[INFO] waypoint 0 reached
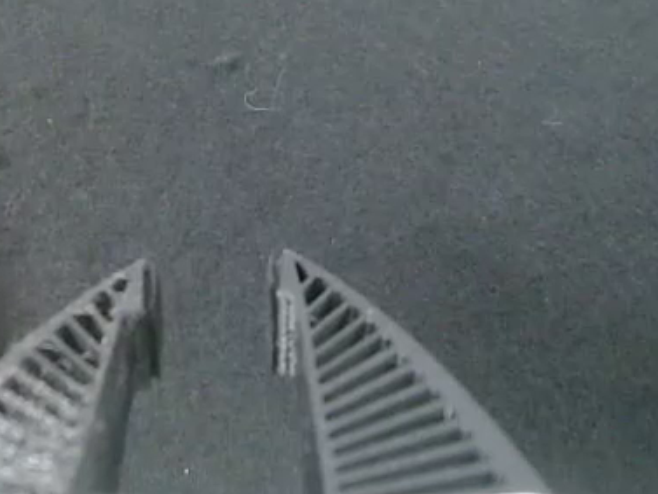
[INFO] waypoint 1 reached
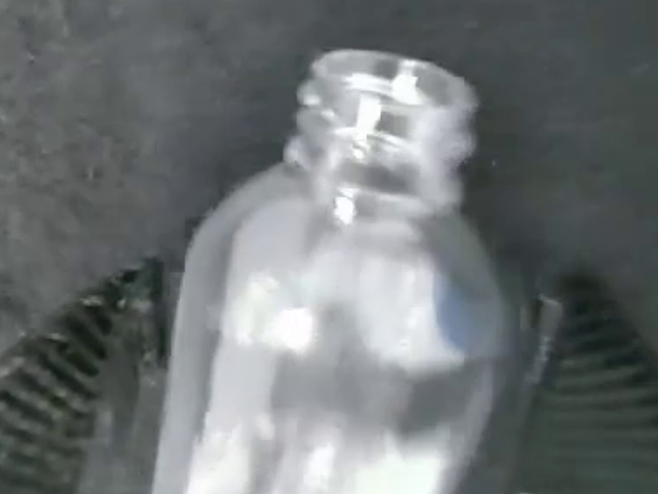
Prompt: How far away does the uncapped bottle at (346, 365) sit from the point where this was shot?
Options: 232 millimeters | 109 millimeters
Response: 109 millimeters

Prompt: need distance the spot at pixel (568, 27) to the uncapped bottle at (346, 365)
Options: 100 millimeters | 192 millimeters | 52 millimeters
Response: 52 millimeters

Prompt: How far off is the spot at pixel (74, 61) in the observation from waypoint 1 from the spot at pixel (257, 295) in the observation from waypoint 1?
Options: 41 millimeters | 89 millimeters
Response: 41 millimeters

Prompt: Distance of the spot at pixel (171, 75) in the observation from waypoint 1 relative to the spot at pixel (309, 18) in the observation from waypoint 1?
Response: 20 millimeters

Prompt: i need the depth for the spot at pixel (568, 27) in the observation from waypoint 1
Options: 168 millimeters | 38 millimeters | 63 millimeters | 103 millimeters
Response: 103 millimeters

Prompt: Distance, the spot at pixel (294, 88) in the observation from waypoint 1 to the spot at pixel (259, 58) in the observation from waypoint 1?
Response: 6 millimeters

